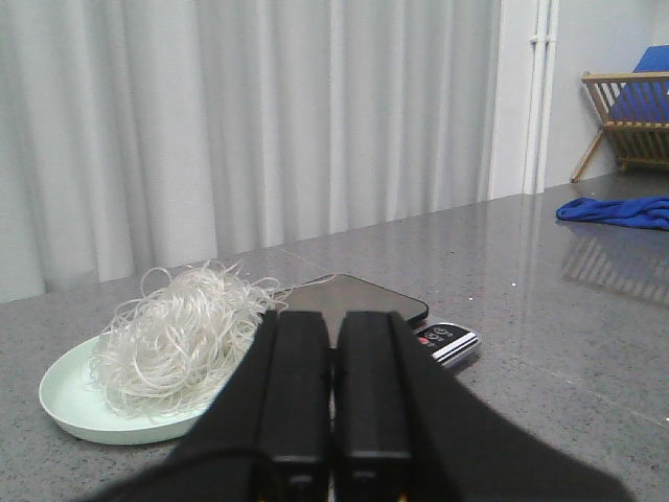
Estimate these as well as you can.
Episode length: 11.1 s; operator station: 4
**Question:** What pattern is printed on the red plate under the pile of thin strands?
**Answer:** The plate is pale green, not red, with no visible pattern.

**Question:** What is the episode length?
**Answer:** 11.1 s

**Question:** For the wooden rack seen at (627, 126) and the blue cloth seen at (617, 212), whose distance to the camera is larger? Format: JSON
**Answer:** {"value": "wooden rack"}

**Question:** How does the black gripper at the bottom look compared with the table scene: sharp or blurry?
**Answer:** Blurry

**Question:** The vermicelli seen at (172, 335) and the spot at pixel (621, 37): which one is nearer to the camera? Format: JSON
**Answer:** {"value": "vermicelli seen at (172, 335)"}

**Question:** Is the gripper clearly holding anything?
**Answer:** No, nothing is clearly held.

